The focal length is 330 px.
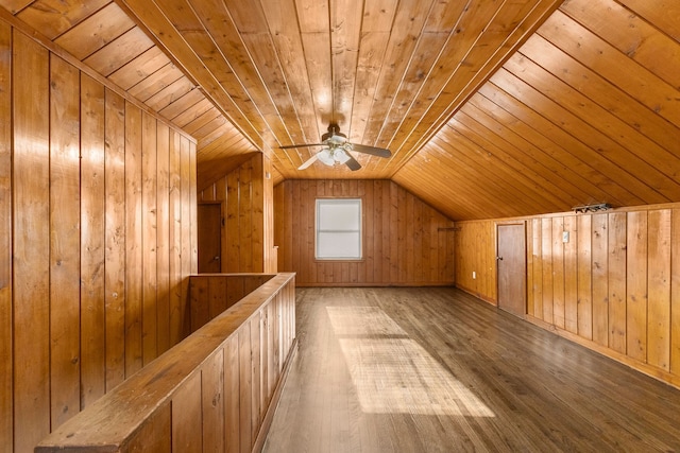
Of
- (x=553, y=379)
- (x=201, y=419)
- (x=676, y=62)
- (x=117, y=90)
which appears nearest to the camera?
(x=201, y=419)

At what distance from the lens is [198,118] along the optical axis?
126 inches

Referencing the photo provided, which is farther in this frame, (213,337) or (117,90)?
(117,90)

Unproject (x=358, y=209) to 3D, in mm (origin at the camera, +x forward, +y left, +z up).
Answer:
(7512, -420, 384)

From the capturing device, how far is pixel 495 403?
2.43 meters

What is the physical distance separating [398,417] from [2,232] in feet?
7.95

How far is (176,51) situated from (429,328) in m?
3.96

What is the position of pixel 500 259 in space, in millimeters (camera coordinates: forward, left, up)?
(5508, -2667, -546)

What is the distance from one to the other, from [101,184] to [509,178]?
3923mm

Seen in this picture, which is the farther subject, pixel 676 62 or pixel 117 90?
pixel 117 90

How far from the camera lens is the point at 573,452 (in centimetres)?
191

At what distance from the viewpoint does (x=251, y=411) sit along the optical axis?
1777mm

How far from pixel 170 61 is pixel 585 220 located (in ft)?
13.8

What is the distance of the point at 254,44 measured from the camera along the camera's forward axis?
2.07 m

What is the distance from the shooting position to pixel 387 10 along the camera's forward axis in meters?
1.75

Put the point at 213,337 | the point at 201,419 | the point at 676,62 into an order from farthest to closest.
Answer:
the point at 676,62 → the point at 213,337 → the point at 201,419

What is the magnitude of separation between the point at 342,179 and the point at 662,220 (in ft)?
17.8

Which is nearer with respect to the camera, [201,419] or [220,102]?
[201,419]

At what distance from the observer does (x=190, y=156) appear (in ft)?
11.5

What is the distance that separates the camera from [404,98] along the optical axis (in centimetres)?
285

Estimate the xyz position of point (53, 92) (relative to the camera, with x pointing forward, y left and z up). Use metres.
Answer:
(1.75, 1.51, 0.71)

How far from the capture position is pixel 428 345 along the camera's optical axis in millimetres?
3670

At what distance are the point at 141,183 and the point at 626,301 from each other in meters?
4.40
